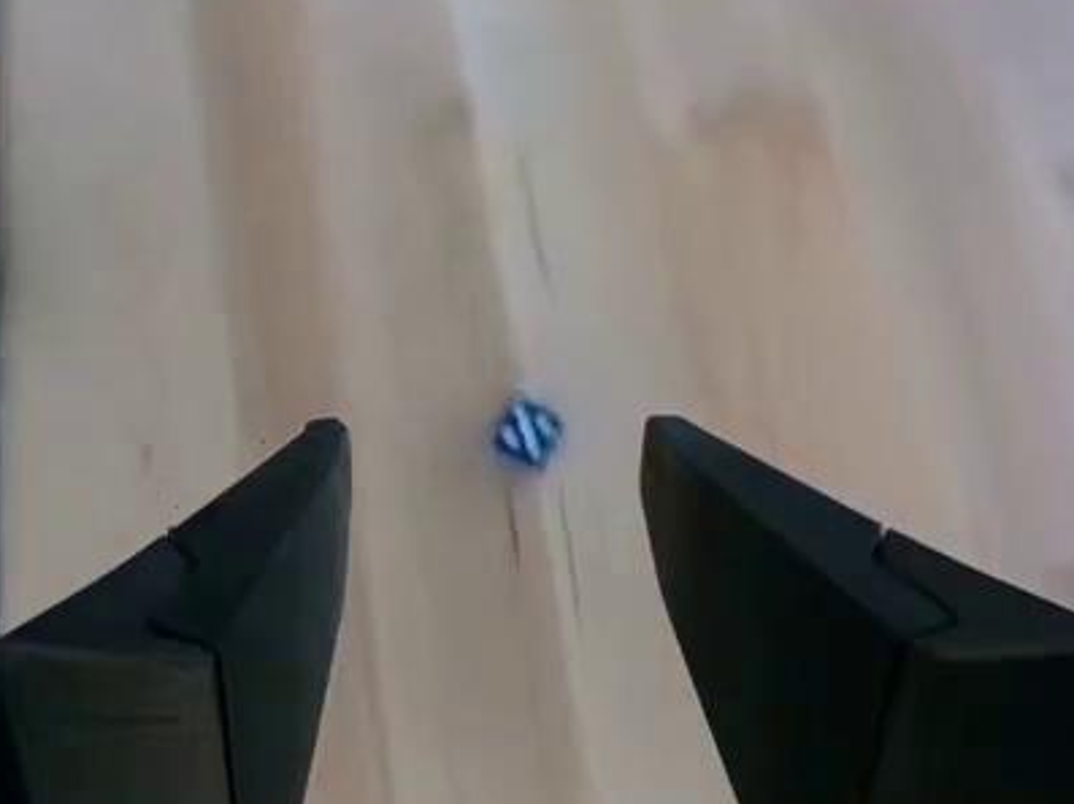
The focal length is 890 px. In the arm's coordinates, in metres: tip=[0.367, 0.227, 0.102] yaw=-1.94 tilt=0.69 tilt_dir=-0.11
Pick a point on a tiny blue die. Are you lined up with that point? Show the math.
Tiny blue die: at (526, 434)
Where the gripper would land if lowered straight down: (572, 533)
Gap right in the image ≈ -0.010 m
Gap up in the image ≈ 0.022 m
Image right, in the arm's axes = (cos(yaw), sin(yaw)) = (cos(-1.94), sin(-1.94)) = (-0.361, -0.933)
Image up, in the arm's axes = (-sin(yaw), cos(yaw)) = (0.933, -0.361)
Move = gap right × image right + gap up × image up = -0.010 × (-0.361, -0.933) + 0.022 × (0.933, -0.361) = (0.024, 0.001) m
Target = tip + move = (0.367, 0.227) + (0.024, 0.001) = (0.391, 0.228) m
Distance to move = √(0.024² + 0.001²) = 0.024 m
Lined up (within 0.02 m)? 0.024 ≥ 0.02, so no
